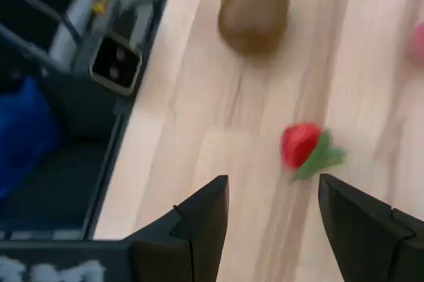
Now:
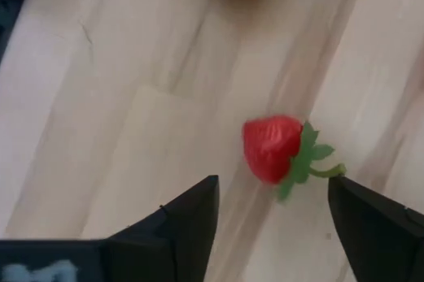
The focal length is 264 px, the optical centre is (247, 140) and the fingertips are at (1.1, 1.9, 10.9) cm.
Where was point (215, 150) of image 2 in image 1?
[261, 166]
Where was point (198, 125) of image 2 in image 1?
[247, 149]
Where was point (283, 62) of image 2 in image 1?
[299, 91]
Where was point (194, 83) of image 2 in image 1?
[241, 119]
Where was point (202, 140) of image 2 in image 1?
[251, 160]
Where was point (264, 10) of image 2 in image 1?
[281, 58]
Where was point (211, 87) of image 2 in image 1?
[252, 120]
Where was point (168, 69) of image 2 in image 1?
[223, 114]
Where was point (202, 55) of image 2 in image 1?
[243, 102]
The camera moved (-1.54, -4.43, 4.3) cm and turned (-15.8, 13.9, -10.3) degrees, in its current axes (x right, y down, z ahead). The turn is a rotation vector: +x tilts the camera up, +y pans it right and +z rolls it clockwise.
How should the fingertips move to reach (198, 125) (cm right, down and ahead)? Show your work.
Match in image 1: (247, 149)
Lens distortion: small
With the camera's turn undone = (247, 149) rotated by (15.8, -13.9, 10.3) degrees = (186, 68)
Shift in y = 68 - 125 = -57 px
Pixels from centre = 68 - 140 = -72 px
Depth = (focal length * move down - pixels from centre * move ahead) / shift = (264 * (-4.43) - (-72) * 4.3) / (-57) = (-1169.52 - (-309.6)) / (-57) = -859.92 / (-57) = 15.1 cm
Right of the camera = (x - centre x) * depth / focal length = (198 - 247) * 15.1 / 264 = -2.8 cm
Down from the camera = (y - centre y) * depth / focal length = (125 - 140) * 15.1 / 264 = -0.9 cm
Offset = (right, down, depth) - fingertips = (-2.8, -0.9, 15.1) - (1.1, 1.9, 10.9) = (-3.9, -2.8, 4.2) cm
Would the fingertips close on that exact spot? no
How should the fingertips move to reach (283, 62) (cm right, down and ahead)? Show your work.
Match in image 1: (299, 91)
Lens distortion: small
With the camera's turn undone = (299, 91) rotated by (15.8, -13.9, 10.3) degrees = (251, 17)
Shift in y = 17 - 62 = -45 px
Pixels from centre = 17 - 140 = -123 px
Depth = (focal length * move down - pixels from centre * move ahead) / shift = (264 * (-4.43) - (-123) * 4.3) / (-45) = (-1169.52 - (-528.9)) / (-45) = -640.62 / (-45) = 14.2 cm
Right of the camera = (x - centre x) * depth / focal length = (283 - 247) * 14.2 / 264 = 1.9 cm
Down from the camera = (y - centre y) * depth / focal length = (62 - 140) * 14.2 / 264 = -4.2 cm
Offset = (right, down, depth) - fingertips = (1.9, -4.2, 14.2) - (1.1, 1.9, 10.9) = (0.8, -6.1, 3.3) cm
Would the fingertips close on that exact spot? no
